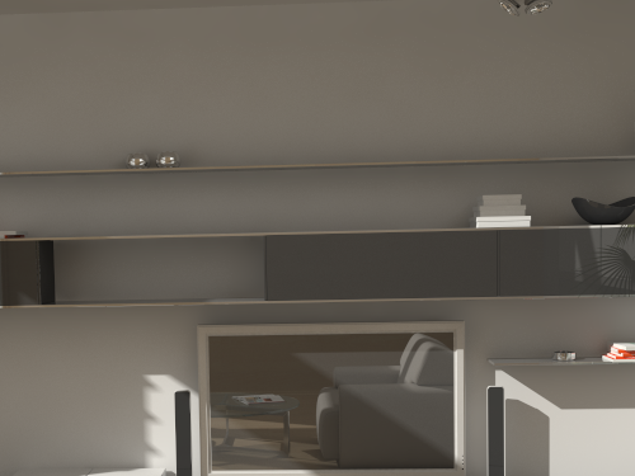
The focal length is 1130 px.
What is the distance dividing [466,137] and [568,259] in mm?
742

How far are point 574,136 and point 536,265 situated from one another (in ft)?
2.26

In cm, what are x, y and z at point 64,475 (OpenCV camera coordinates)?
(-117, 110, 508)

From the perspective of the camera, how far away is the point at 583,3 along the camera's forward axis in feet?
17.3

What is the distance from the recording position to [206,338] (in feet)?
17.0

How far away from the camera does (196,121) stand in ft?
17.2

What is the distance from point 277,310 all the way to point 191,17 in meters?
1.41

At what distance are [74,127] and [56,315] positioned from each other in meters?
0.89

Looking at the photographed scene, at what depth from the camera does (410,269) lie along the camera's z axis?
4966 millimetres

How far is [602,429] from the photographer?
5.28 metres

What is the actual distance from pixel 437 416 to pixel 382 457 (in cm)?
31

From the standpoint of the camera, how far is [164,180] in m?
5.25

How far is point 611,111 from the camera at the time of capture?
5.28 meters

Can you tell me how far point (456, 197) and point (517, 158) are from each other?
1.06ft

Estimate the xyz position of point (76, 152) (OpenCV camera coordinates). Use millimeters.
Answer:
(-1125, -399, 5245)

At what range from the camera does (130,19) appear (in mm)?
5244

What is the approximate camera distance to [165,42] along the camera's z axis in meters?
5.25

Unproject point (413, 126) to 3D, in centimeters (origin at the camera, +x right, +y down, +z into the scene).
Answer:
(43, -51, 526)
